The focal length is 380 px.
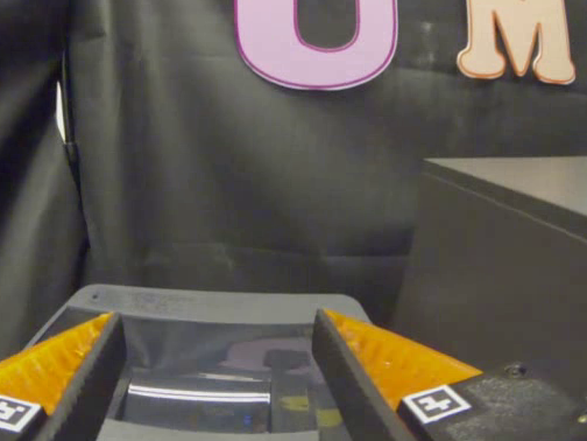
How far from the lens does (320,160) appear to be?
259mm

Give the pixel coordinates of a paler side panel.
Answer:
(565,250)

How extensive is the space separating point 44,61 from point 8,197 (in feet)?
0.36

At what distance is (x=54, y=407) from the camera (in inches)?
2.79

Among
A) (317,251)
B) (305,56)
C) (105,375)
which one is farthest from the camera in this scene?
(317,251)

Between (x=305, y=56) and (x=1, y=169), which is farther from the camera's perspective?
(x=305, y=56)

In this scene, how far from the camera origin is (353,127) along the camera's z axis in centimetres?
25.3

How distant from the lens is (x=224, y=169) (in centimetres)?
25.8

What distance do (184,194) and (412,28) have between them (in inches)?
8.42

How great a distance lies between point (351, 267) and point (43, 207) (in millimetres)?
226

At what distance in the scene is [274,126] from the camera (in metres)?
0.25

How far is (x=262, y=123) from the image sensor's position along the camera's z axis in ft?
0.82

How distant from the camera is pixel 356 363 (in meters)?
0.11

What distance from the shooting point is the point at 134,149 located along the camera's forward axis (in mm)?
248

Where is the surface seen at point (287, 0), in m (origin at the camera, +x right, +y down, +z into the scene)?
(0.002, -0.170, 0.221)

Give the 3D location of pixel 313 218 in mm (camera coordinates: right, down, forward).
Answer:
(15, -1, 271)

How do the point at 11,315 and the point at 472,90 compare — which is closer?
the point at 11,315

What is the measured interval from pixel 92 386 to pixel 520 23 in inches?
14.16
